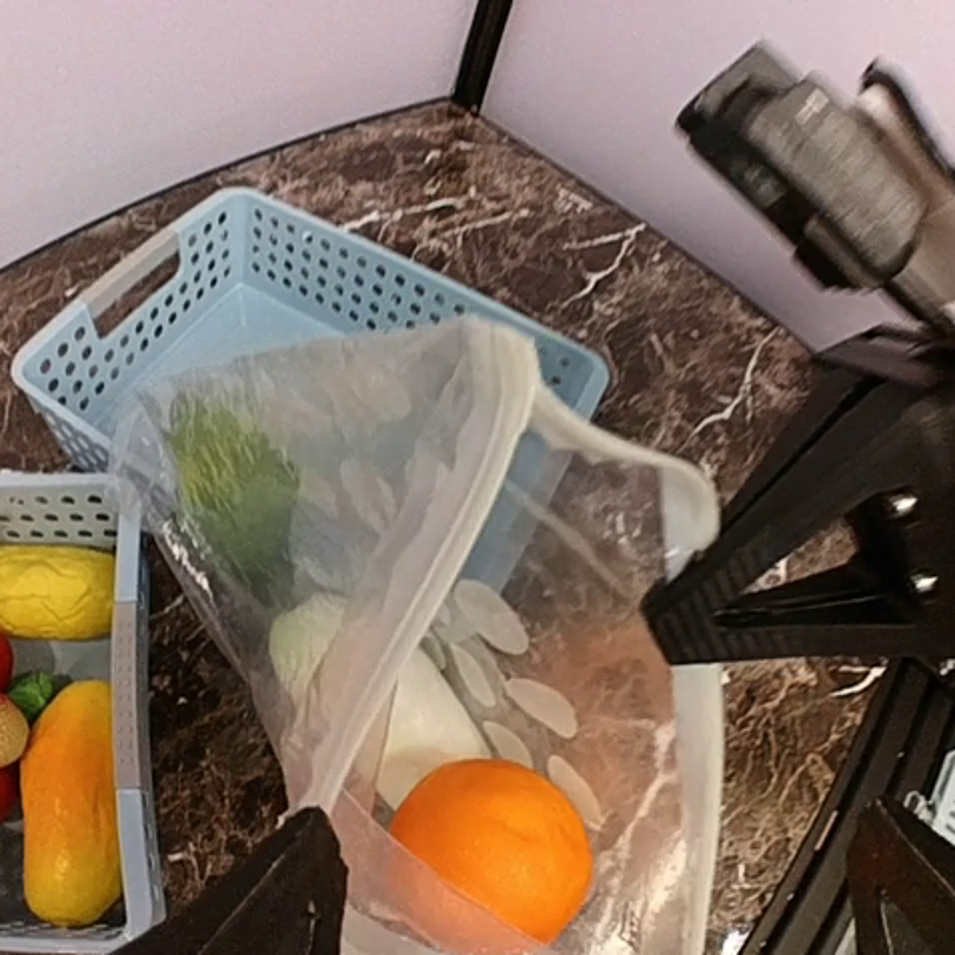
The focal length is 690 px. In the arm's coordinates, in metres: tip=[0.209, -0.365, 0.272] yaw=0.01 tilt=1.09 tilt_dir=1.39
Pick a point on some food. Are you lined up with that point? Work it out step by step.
Food: at (491, 825)
Where the gripper would land if lowered vertically: (459, 886)
Offset right in the picture ≈ 0.008 m
Offset up in the picture ≈ 0.021 m
Picture right, in the arm's axes = (cos(yaw), sin(yaw)) = (cos(0.01), sin(0.01)) = (1.000, 0.010)
Picture up, in the arm's axes = (-sin(yaw), cos(yaw)) = (-0.010, 1.000)
Move = offset right × picture right + offset up × picture up = 0.008 × (1.000, 0.010) + 0.021 × (-0.010, 1.000) = (0.008, 0.021) m
Goal = tip + move = (0.209, -0.365) + (0.008, 0.021) = (0.217, -0.344) m
Length of the move = √(0.008² + 0.021²) = 0.022 m
Lined up (within 0.02 m)? 0.022 ≥ 0.02, so no
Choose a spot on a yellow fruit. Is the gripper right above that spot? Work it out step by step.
Yellow fruit: at (33, 591)
Where the gripper would land if lowered vertically: (459, 886)
Offset right in the picture ≈ -0.211 m
Offset up in the picture ≈ 0.101 m
Picture right, in the arm's axes = (cos(yaw), sin(yaw)) = (cos(0.01), sin(0.01)) = (1.000, 0.010)
Picture up, in the arm's axes = (-sin(yaw), cos(yaw)) = (-0.010, 1.000)
Move = offset right × picture right + offset up × picture up = -0.211 × (1.000, 0.010) + 0.101 × (-0.010, 1.000) = (-0.212, 0.099) m
Goal = tip + move = (0.209, -0.365) + (-0.212, 0.099) = (-0.003, -0.266) m
Length of the move = √((-0.212)² + 0.099²) = 0.234 m
Lined up (within 0.02 m)? 0.234 ≥ 0.02, so no
